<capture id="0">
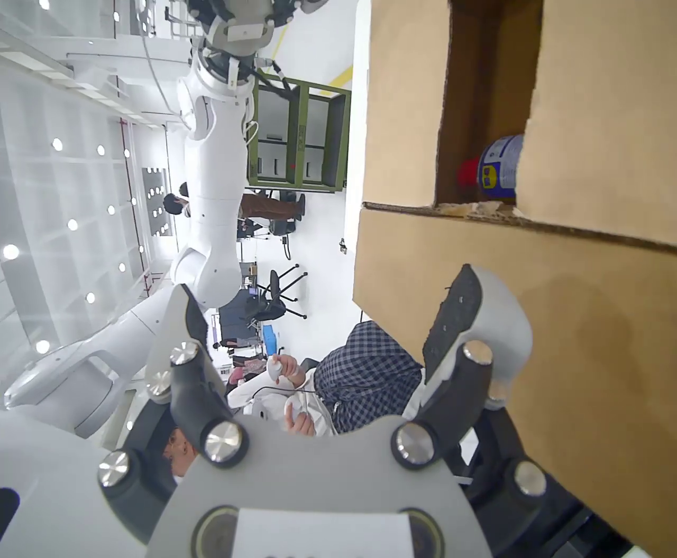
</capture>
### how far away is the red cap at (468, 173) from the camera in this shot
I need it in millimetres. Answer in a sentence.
The z-distance from the camera to the red cap at (468, 173) is 283 millimetres.

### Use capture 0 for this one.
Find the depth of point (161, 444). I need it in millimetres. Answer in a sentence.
The distance from the camera to point (161, 444) is 71 millimetres.

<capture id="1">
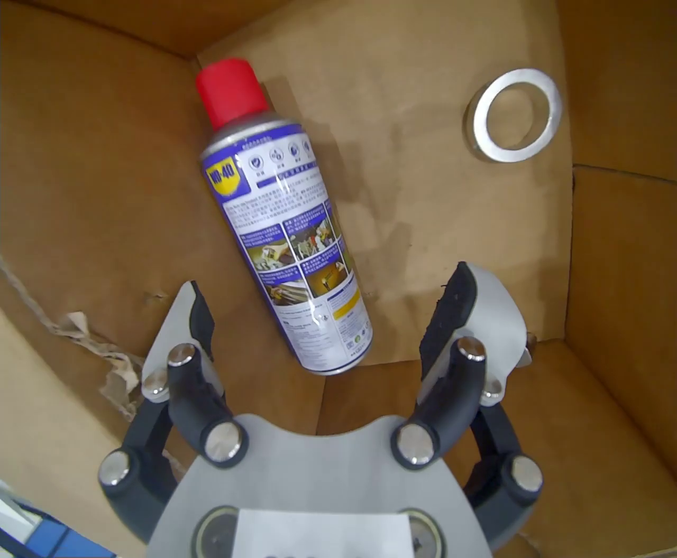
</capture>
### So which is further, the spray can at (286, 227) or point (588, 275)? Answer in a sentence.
In this photo, of the spray can at (286, 227) and point (588, 275), the more distant one is point (588, 275).

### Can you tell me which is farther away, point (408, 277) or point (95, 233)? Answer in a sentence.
Looking at point (408, 277) and point (95, 233), the one further back is point (408, 277).

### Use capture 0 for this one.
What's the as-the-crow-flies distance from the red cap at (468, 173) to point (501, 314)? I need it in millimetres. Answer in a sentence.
The distance of the red cap at (468, 173) from point (501, 314) is about 264 millimetres.

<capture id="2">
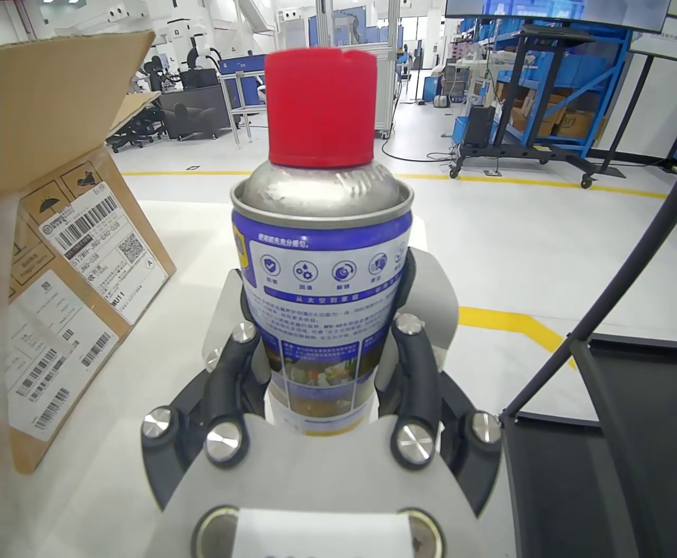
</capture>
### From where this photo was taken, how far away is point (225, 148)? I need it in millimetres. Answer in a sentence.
Point (225, 148) appears at a camera distance of 3003 millimetres.

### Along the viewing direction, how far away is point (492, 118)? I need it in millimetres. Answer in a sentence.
Point (492, 118) has a depth from the camera of 1904 millimetres.

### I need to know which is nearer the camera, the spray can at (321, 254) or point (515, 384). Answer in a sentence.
Between point (515, 384) and the spray can at (321, 254), the nearer to the camera turns out to be the spray can at (321, 254).

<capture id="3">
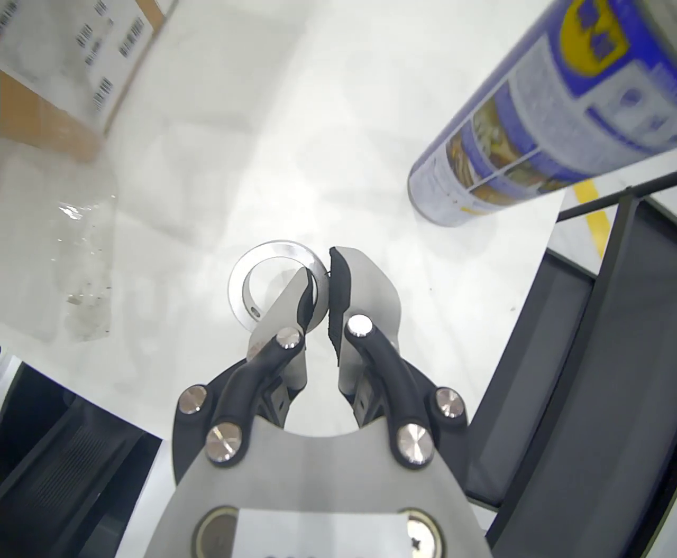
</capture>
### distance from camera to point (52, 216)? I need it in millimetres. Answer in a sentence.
Point (52, 216) sits 198 millimetres from the camera.

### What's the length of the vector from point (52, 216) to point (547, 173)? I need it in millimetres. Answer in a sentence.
Point (547, 173) lies at a distance from point (52, 216) of about 335 millimetres.

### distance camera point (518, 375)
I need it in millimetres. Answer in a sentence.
The distance from the camera to point (518, 375) comes out to 679 millimetres.

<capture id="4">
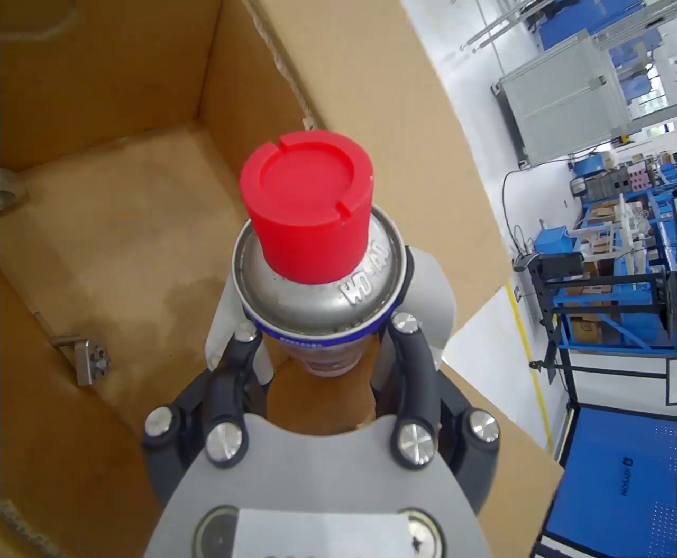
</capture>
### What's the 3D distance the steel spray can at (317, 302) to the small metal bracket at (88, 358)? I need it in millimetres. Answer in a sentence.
A straight line from the steel spray can at (317, 302) to the small metal bracket at (88, 358) would be 234 millimetres long.

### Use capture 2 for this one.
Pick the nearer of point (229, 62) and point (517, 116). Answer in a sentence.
Depth-wise, of point (229, 62) and point (517, 116), the nearer is point (517, 116).

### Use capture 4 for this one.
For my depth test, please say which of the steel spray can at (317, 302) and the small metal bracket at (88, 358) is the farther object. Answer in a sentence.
Of the steel spray can at (317, 302) and the small metal bracket at (88, 358), the camera is farther from the small metal bracket.

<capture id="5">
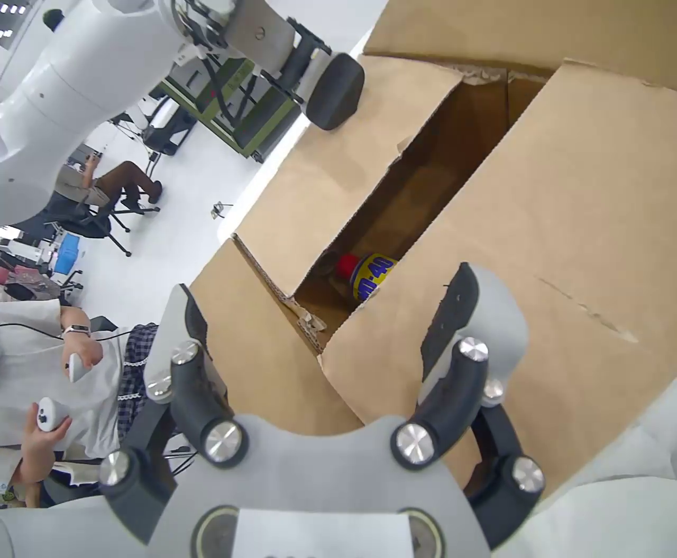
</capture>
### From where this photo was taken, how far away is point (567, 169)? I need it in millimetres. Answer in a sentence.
Point (567, 169) sits 114 millimetres from the camera.

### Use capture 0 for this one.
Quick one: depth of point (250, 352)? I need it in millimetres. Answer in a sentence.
The estimated depth of point (250, 352) from the camera is 4948 millimetres.

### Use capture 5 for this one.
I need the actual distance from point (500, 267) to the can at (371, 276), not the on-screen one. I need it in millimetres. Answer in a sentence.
Measured point to point, point (500, 267) and the can at (371, 276) are 164 millimetres apart.

